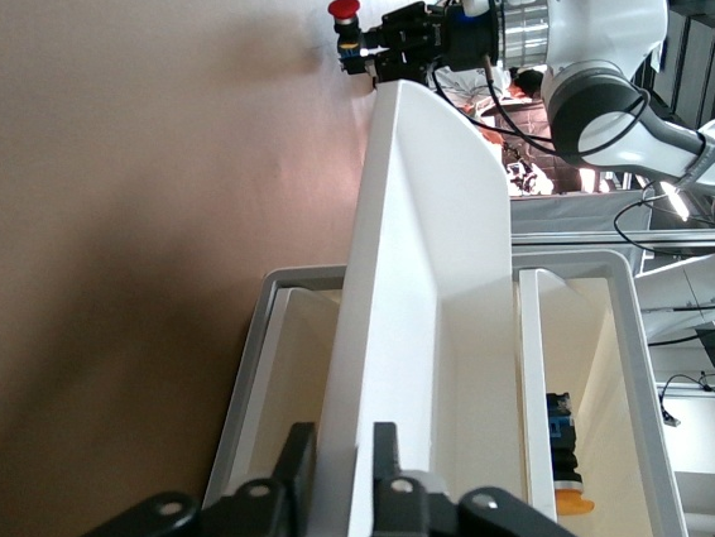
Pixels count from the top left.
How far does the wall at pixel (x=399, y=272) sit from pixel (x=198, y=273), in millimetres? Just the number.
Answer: 145
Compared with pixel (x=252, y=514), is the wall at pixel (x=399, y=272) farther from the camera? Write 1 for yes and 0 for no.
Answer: 1
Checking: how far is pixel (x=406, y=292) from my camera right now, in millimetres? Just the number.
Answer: 290
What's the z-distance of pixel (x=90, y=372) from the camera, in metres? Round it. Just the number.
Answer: 0.25
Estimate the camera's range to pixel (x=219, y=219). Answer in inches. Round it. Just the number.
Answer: 14
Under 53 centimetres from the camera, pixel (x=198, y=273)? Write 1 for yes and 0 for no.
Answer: 1
